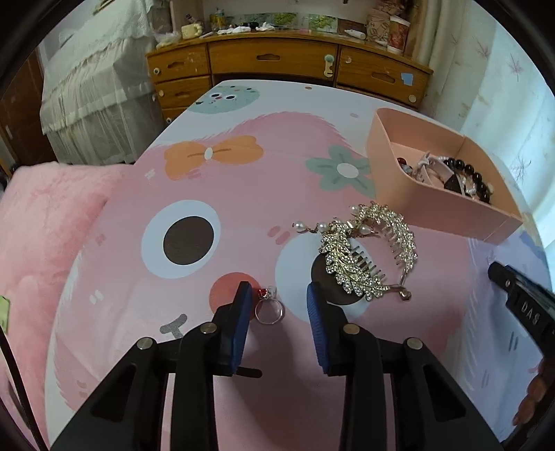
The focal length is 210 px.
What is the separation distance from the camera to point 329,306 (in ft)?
0.30

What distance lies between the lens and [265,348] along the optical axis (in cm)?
11.1

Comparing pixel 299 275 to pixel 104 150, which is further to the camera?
pixel 104 150

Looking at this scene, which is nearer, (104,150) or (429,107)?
(429,107)

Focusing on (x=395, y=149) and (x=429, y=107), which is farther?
(x=429, y=107)

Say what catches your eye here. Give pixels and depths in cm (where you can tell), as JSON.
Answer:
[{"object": "red-stone ring", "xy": [268, 308]}, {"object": "counter", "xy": [139, 277], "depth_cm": 13.2}, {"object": "gold rhinestone hair comb", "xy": [367, 253], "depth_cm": 14.2}]

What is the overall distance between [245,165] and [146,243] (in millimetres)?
111

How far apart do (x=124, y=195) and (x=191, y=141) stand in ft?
0.32

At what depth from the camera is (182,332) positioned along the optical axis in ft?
0.38

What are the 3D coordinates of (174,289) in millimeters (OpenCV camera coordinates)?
(-68, 37, 129)

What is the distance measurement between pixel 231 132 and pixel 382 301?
22.3 cm

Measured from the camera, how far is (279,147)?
204mm

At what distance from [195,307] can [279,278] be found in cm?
5.8

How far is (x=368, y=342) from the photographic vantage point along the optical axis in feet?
0.21

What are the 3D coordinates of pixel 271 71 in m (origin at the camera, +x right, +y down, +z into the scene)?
(-0.019, -0.607, 0.624)

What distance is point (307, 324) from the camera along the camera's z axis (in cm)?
11.8

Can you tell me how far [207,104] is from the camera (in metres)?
0.27

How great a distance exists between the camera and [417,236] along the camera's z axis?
0.491 ft
